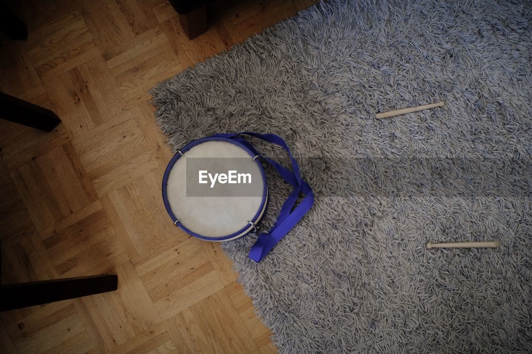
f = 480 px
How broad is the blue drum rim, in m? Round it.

0.22 metres

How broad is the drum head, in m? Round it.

0.22 metres

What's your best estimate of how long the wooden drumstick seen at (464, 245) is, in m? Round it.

0.16 metres

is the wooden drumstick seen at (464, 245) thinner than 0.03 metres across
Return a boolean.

true

